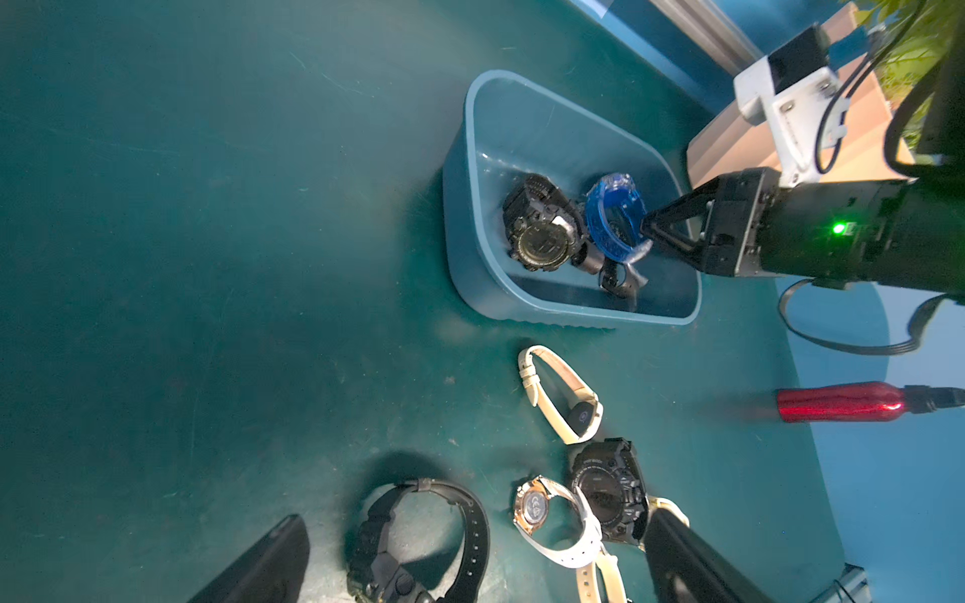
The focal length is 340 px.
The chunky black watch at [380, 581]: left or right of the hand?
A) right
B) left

B)

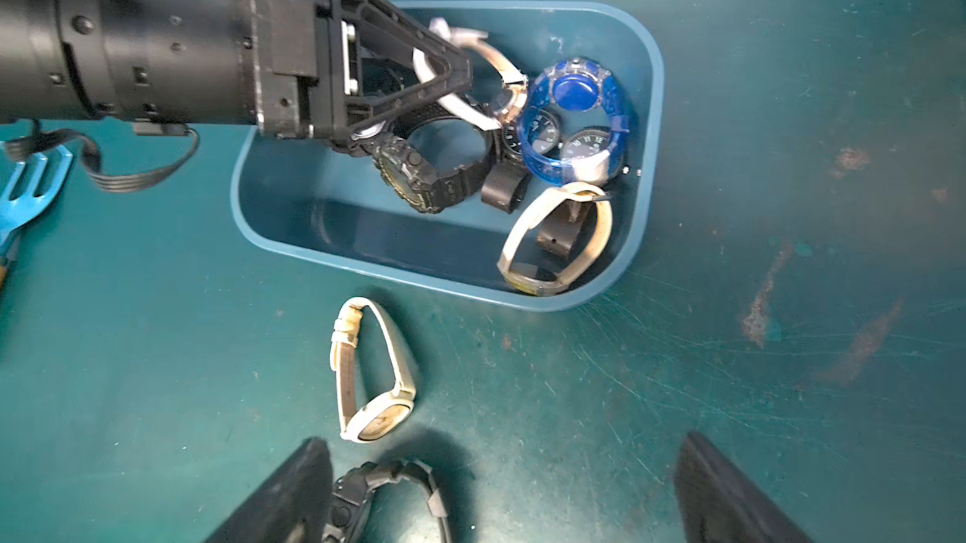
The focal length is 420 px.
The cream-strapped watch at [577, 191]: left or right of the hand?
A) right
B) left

A)

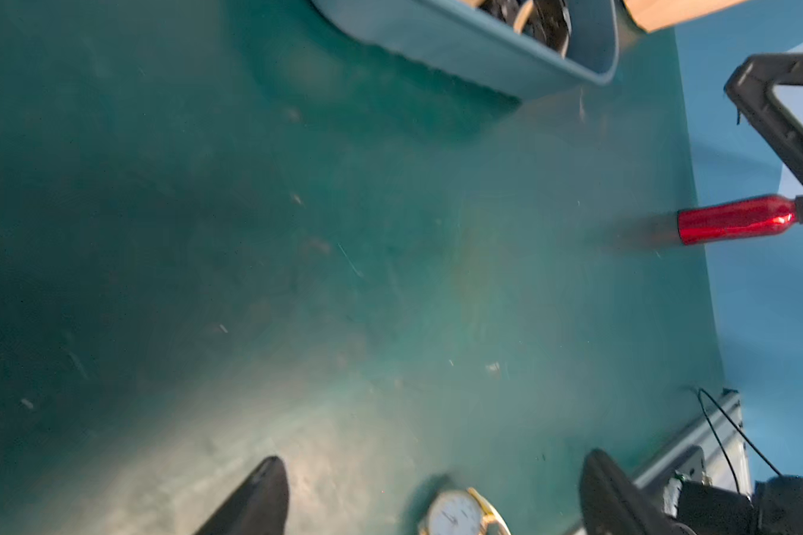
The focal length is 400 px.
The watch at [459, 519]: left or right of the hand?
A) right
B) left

A)

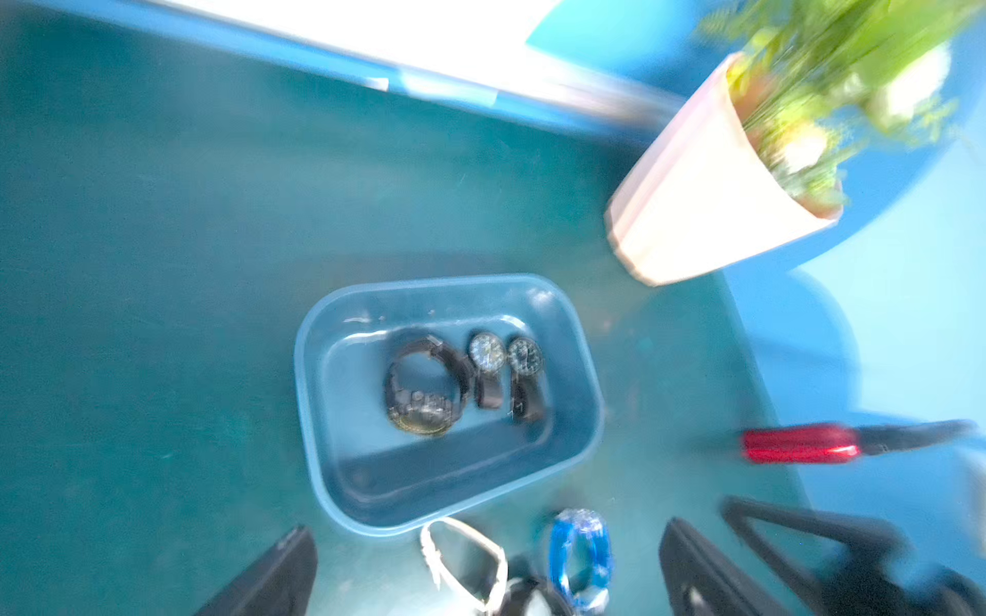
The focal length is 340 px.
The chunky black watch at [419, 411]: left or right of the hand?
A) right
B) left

B)

